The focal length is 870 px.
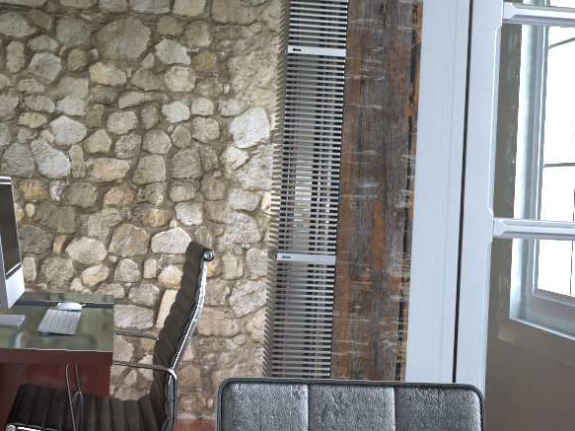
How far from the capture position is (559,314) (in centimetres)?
182

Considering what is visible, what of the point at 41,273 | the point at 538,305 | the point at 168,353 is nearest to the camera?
the point at 538,305

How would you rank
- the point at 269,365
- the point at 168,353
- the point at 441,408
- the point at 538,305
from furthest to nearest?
1. the point at 168,353
2. the point at 538,305
3. the point at 269,365
4. the point at 441,408

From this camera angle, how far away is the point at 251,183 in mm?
4673

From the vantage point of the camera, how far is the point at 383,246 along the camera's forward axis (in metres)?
1.73

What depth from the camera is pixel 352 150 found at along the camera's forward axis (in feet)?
5.60

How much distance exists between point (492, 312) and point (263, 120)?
118 inches

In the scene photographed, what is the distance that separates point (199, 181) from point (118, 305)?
78 centimetres

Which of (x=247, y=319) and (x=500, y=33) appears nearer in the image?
(x=500, y=33)

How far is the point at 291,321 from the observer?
1.70 meters

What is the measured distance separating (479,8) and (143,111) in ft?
9.90

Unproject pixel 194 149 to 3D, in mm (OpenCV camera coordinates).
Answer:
(-493, -351, 4612)

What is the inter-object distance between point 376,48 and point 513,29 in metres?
0.29

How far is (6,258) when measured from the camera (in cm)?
273

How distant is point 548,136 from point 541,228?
19 centimetres

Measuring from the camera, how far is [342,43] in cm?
169

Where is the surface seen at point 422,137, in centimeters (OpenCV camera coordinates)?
(26, -15, 174)

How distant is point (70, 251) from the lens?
4.49 m

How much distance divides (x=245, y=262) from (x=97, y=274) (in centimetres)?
79

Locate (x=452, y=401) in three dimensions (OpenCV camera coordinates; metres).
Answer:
(0.26, 0.29, 1.43)

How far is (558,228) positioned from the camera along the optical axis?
180 centimetres

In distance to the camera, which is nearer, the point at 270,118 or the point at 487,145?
the point at 487,145
